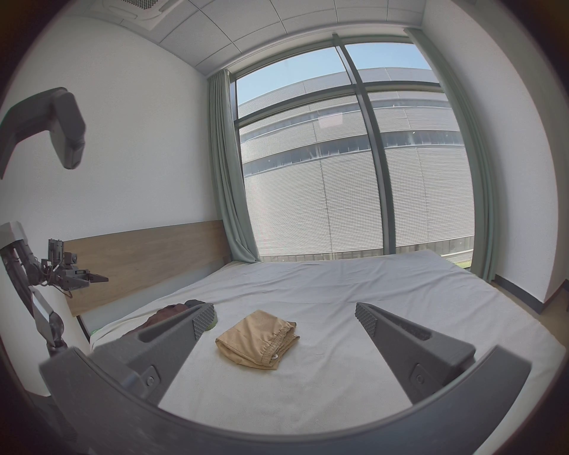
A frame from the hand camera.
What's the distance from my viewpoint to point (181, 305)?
The camera is 64.7 cm from point (181, 305).
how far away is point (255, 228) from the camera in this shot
That's 161.4 cm.
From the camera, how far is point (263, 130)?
That's 155.9 cm.
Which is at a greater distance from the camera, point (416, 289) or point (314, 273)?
I think point (314, 273).
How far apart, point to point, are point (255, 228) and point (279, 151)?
approx 85.8 cm
